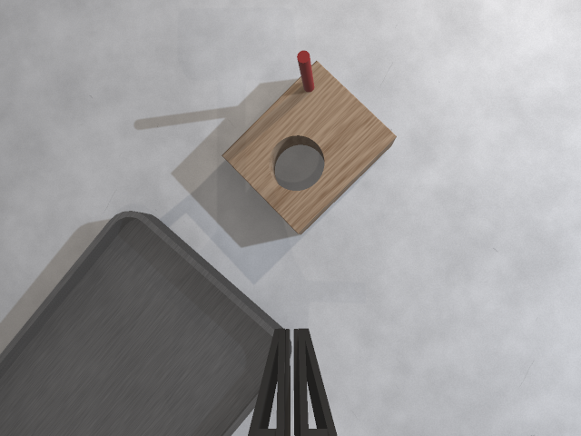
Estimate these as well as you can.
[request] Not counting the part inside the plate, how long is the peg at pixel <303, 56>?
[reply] 4.9 cm
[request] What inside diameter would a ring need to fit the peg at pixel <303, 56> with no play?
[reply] 0.8 cm
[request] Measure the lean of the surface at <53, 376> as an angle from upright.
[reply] 90°
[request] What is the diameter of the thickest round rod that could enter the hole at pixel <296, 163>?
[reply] 3.9 cm
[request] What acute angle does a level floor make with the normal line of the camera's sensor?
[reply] 83°
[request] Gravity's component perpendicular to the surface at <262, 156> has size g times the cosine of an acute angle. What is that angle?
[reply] 0°
